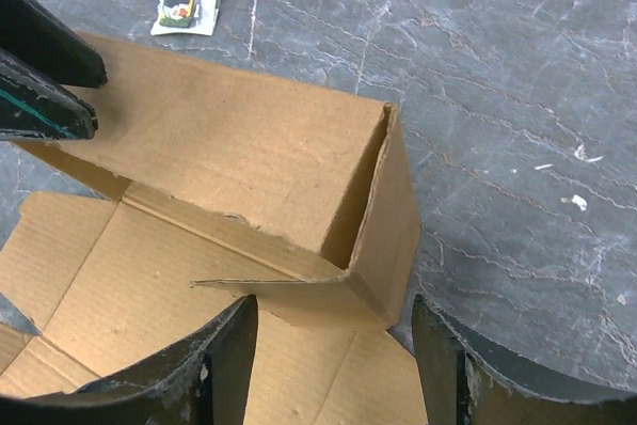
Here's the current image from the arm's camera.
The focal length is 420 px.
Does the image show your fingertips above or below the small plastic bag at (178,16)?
below
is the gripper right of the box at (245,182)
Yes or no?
yes
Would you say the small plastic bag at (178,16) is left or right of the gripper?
left
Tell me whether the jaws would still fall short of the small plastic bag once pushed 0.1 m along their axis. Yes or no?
yes
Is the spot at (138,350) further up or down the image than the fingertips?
down
